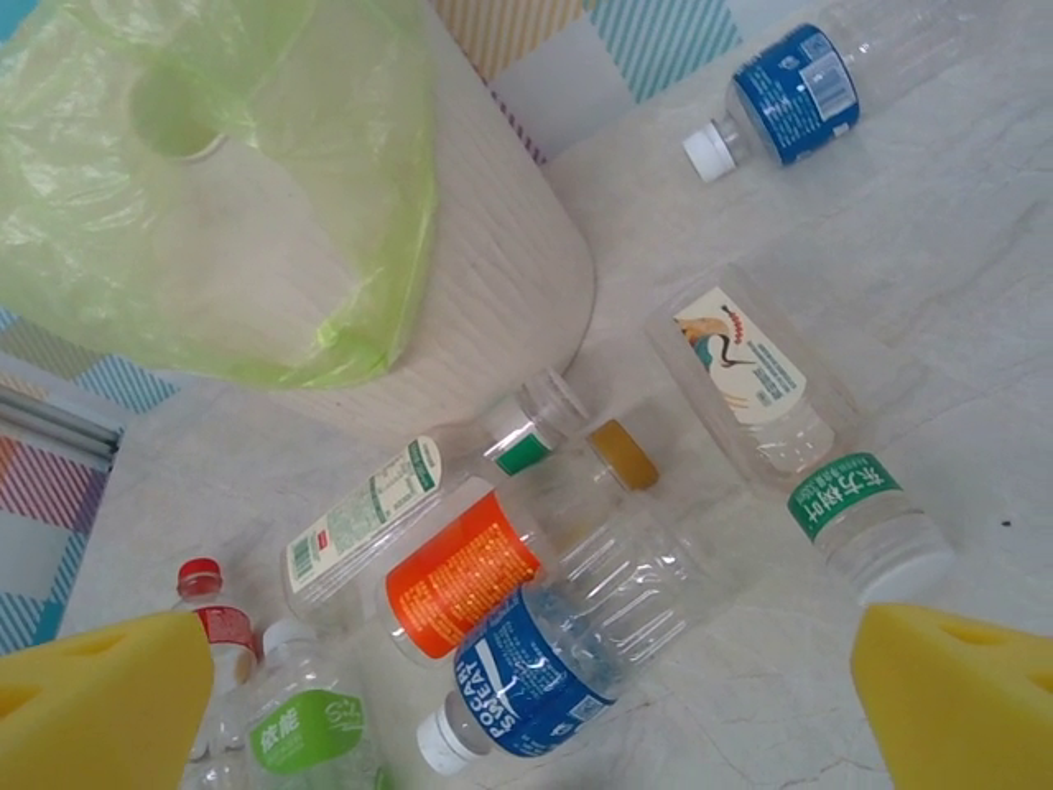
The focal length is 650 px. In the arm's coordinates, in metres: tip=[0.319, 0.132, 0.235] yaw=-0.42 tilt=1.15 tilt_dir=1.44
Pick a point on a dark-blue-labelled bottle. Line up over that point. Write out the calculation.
Dark-blue-labelled bottle: pixel (514, 672)
Going straight down, the gripper lands at: (845, 765)
Error right in the picture ≈ -0.112 m
Error up in the picture ≈ 0.038 m
Picture right, in the arm's axes = (cos(yaw), sin(yaw)) = (cos(-0.42), sin(-0.42)) = (0.913, -0.408)
Picture up, in the arm's axes = (-sin(yaw), cos(yaw)) = (0.408, 0.913)
Move = error right × picture right + error up × picture up = -0.112 × (0.913, -0.408) + 0.038 × (0.408, 0.913) = (-0.087, 0.080) m
Goal = tip + move = (0.319, 0.132) + (-0.087, 0.080) = (0.232, 0.212) m
Length of the move = √((-0.087)² + 0.080²) = 0.118 m
Lined up already (within 0.02 m)? 0.118 ≥ 0.02, so no
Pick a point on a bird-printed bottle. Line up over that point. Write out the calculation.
Bird-printed bottle: pixel (744, 372)
Going straight down, the gripper lands at: (845, 765)
Error right in the picture ≈ 0.010 m, ignoring height (the point only appears left of the landing spot because of the viewpoint)
Error up in the picture ≈ 0.145 m
Picture right, in the arm's axes = (cos(yaw), sin(yaw)) = (cos(-0.42), sin(-0.42)) = (0.913, -0.408)
Picture up, in the arm's axes = (-sin(yaw), cos(yaw)) = (0.408, 0.913)
Move = error right × picture right + error up × picture up = 0.010 × (0.913, -0.408) + 0.145 × (0.408, 0.913) = (0.068, 0.128) m
Goal = tip + move = (0.319, 0.132) + (0.068, 0.128) = (0.387, 0.260) m
Length of the move = √(0.068² + 0.128²) = 0.145 m
Lined up already (within 0.02 m)? 0.145 ≥ 0.02, so no
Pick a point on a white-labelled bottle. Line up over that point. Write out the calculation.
White-labelled bottle: pixel (382, 514)
Going straight down, the gripper lands at: (845, 765)
Error right in the picture ≈ -0.198 m
Error up in the picture ≈ 0.131 m
Picture right, in the arm's axes = (cos(yaw), sin(yaw)) = (cos(-0.42), sin(-0.42)) = (0.913, -0.408)
Picture up, in the arm's axes = (-sin(yaw), cos(yaw)) = (0.408, 0.913)
Move = error right × picture right + error up × picture up = -0.198 × (0.913, -0.408) + 0.131 × (0.408, 0.913) = (-0.127, 0.200) m
Goal = tip + move = (0.319, 0.132) + (-0.127, 0.200) = (0.192, 0.332) m
Length of the move = √((-0.127)² + 0.200²) = 0.237 m
Lined up already (within 0.02 m)? 0.237 ≥ 0.02, so no
